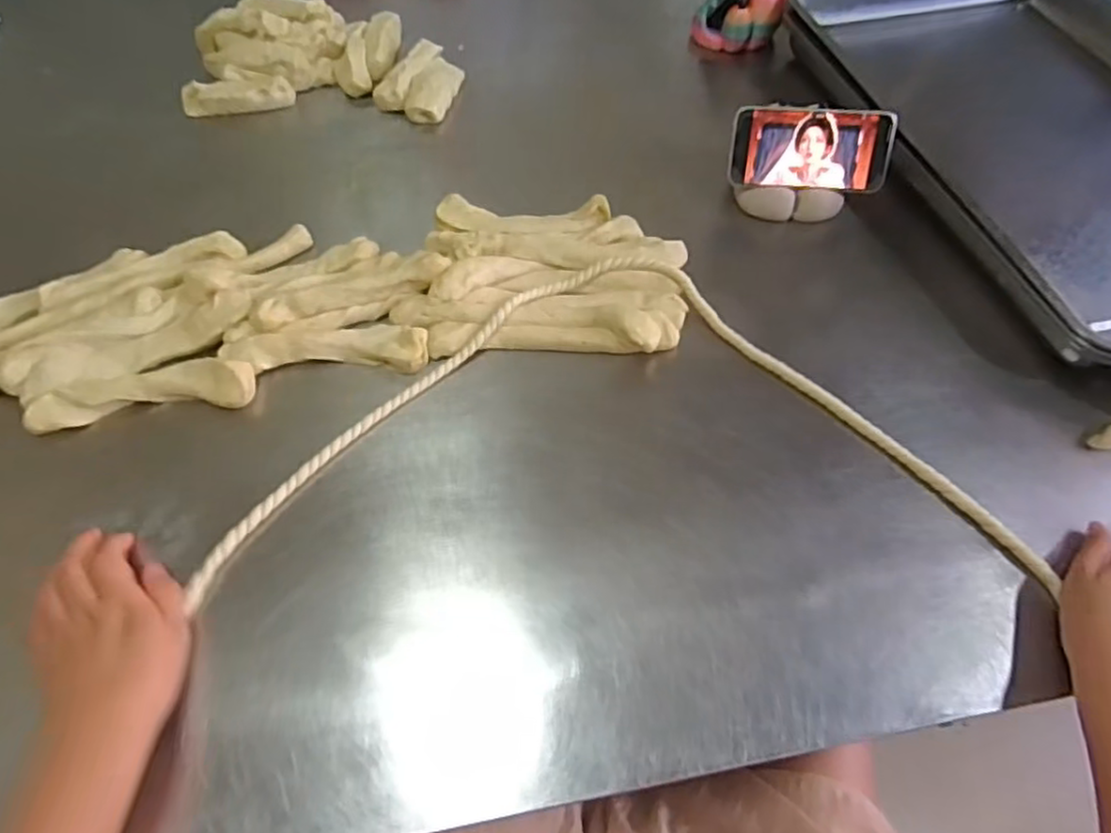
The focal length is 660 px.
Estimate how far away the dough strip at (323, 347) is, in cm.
55.6
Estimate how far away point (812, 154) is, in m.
0.649
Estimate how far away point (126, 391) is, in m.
0.510
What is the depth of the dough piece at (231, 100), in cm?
74.9
